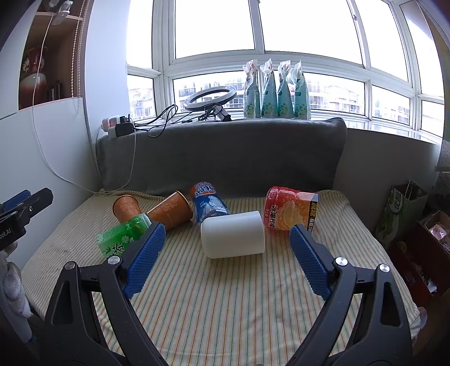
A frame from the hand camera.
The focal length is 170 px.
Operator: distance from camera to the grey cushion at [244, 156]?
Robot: 46.8 cm or so.
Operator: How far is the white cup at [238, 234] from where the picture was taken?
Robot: Maybe 25.2 cm.
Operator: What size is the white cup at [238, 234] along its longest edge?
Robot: About 9.7 cm.
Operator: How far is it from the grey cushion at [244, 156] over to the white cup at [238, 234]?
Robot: Best guess: 26.1 cm.
